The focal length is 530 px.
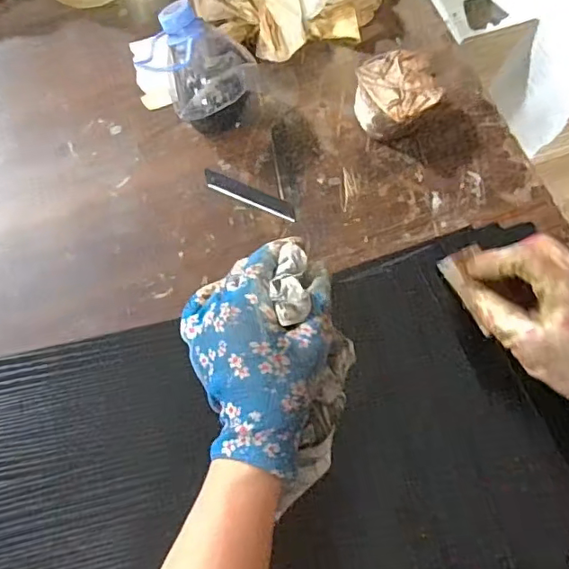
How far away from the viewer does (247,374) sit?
326 millimetres

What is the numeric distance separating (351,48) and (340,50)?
0.52 inches

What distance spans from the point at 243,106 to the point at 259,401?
339mm

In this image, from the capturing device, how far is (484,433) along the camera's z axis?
1.380 ft

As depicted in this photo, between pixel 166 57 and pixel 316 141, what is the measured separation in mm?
171

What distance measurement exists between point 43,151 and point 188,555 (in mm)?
403

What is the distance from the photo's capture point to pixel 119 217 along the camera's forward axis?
507 millimetres

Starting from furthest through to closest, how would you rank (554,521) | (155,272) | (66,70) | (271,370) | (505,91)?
(505,91) > (66,70) > (155,272) > (554,521) > (271,370)

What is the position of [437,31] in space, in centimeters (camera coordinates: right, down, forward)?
(16.5, -27.9, 58.6)

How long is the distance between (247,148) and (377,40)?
0.195m

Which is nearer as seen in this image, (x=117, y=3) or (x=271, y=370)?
(x=271, y=370)

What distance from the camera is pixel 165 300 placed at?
493 mm

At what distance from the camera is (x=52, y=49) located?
55.5 cm

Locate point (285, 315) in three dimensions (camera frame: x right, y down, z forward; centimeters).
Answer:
(-0.1, 1.8, 33.8)

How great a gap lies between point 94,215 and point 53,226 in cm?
4.1

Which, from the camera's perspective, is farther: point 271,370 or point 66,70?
point 66,70

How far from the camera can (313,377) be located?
1.099 ft

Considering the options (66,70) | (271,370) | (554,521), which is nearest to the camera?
(271,370)

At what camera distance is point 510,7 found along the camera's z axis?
107.2 centimetres

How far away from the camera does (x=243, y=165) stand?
0.530 m

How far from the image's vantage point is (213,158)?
1.743 feet

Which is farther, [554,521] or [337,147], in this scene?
[337,147]

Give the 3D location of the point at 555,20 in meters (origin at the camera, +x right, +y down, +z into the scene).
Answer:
(0.519, -0.515, 1.058)
